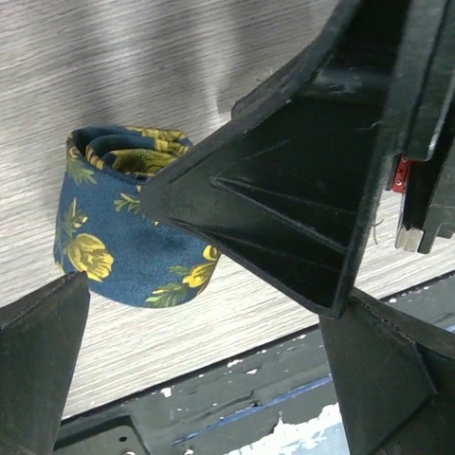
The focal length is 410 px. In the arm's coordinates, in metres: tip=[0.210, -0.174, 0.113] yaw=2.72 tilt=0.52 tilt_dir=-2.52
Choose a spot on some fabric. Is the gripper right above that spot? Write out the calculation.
Fabric: at (147, 264)
Spot straight below the gripper: (154, 190)
Gap right in the picture ≈ -0.016 m
Gap up in the picture ≈ -0.009 m
Picture right, in the arm's axes = (cos(yaw), sin(yaw)) = (cos(2.72), sin(2.72)) = (-0.912, 0.409)
Picture up, in the arm's axes = (-sin(yaw), cos(yaw)) = (-0.409, -0.912)
Move = gap right × picture right + gap up × picture up = -0.016 × (-0.912, 0.409) + (-0.009) × (-0.409, -0.912) = (0.018, 0.002) m
Goal = tip + move = (0.210, -0.174) + (0.018, 0.002) = (0.228, -0.172) m
Length of the move = √(0.018² + 0.002²) = 0.018 m
Lined up (within 0.02 m)? 0.018 < 0.02, so yes
